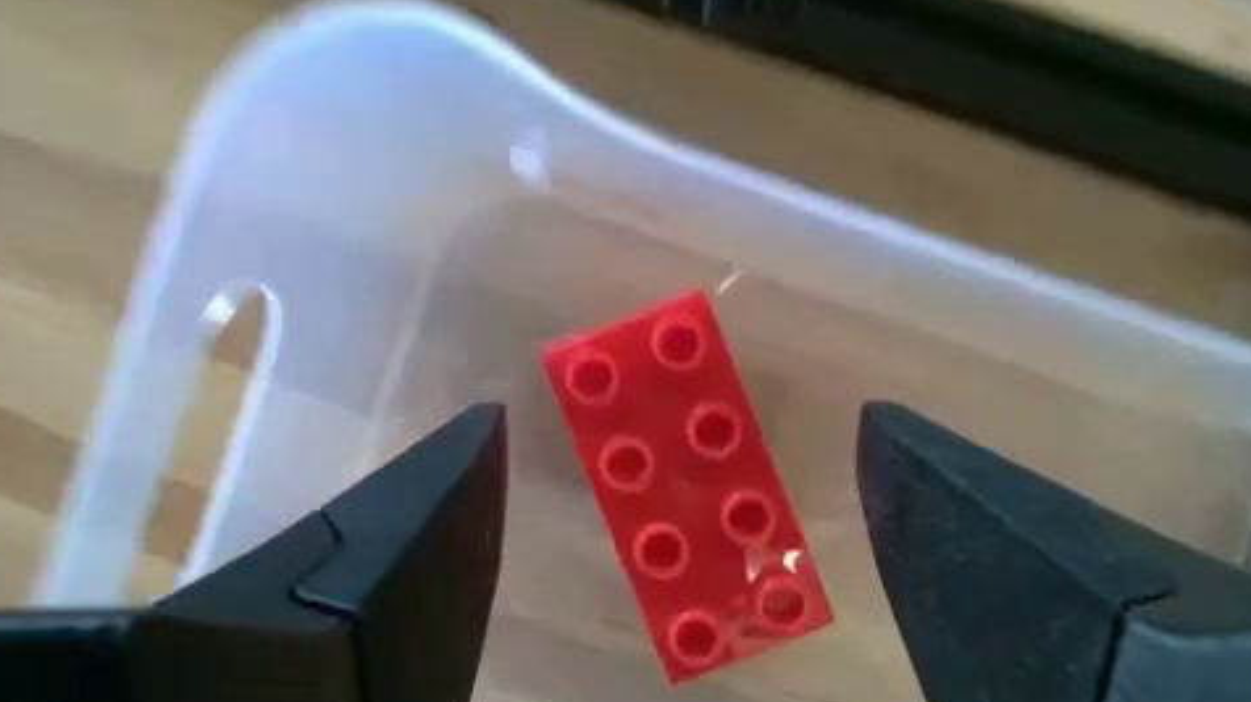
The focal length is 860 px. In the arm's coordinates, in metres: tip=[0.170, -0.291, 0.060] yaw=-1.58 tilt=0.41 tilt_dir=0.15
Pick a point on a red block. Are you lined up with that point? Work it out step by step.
Red block: pixel (684, 482)
Spot straight below the gripper: (686, 409)
Gap right in the image: about 0.000 m
Gap up in the image: about -0.012 m
Image right, in the arm's axes = (cos(yaw), sin(yaw)) = (cos(-1.58), sin(-1.58)) = (-0.009, -1.000)
Image up, in the arm's axes = (-sin(yaw), cos(yaw)) = (1.000, -0.009)
Move = gap right * image right + gap up * image up = 0.000 * (-0.009, -1.000) + (-0.012) * (1.000, -0.009) = (-0.012, 0.000) m
New position = tip + move = (0.170, -0.291) + (-0.012, 0.000) = (0.158, -0.291) m
Length of the move = sqrt((-0.012)^2 + 0.000^2) = 0.012 m
Lined up (within 0.02 m)? 0.012 < 0.02, so yes
